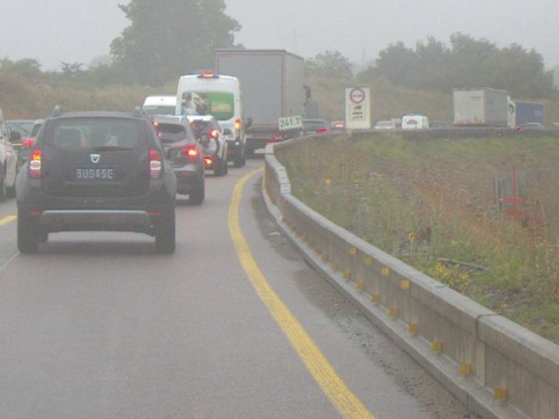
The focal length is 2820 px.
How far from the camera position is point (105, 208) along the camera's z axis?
3085cm

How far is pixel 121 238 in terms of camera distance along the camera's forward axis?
30995mm

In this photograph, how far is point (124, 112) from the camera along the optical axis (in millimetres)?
30938

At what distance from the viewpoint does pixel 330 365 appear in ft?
57.9

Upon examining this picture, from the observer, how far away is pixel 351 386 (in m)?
16.2
